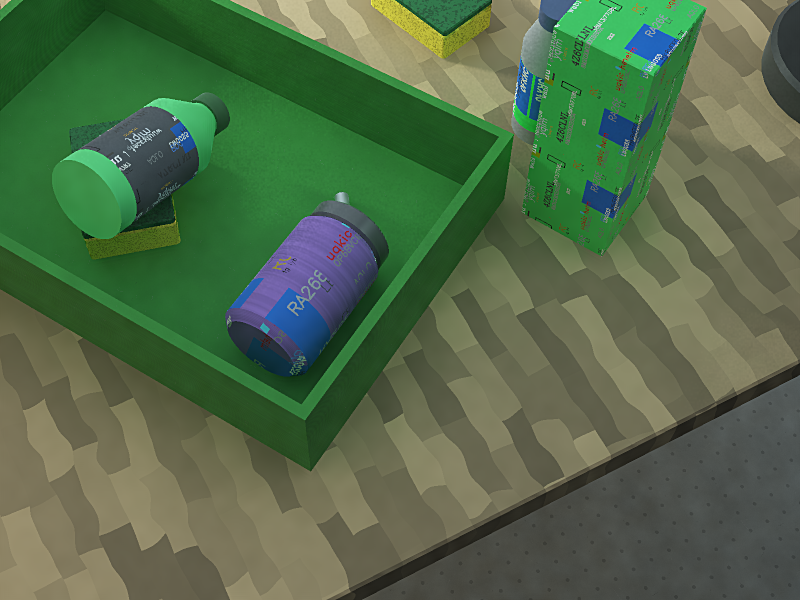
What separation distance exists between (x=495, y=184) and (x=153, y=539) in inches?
13.28

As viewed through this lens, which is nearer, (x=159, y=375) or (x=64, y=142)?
(x=159, y=375)

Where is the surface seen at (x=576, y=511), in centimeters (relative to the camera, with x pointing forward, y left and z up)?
(143.5, -21.4, -25.6)

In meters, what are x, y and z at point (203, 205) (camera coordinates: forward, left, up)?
(0.876, 0.145, 0.070)

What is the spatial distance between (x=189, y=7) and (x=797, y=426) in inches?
38.13

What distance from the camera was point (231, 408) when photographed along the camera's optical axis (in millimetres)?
760

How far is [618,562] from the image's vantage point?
4.598 ft

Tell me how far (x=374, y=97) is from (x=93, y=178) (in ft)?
0.724

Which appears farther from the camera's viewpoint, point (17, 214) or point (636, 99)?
point (17, 214)

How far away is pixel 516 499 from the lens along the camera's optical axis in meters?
0.760

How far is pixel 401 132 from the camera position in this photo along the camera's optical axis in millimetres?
882

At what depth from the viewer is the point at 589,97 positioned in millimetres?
746

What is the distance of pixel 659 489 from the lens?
4.762 feet

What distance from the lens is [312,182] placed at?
88.9cm

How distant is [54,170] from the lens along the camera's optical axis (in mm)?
774

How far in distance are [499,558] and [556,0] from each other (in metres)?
0.774

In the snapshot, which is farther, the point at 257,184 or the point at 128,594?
the point at 257,184
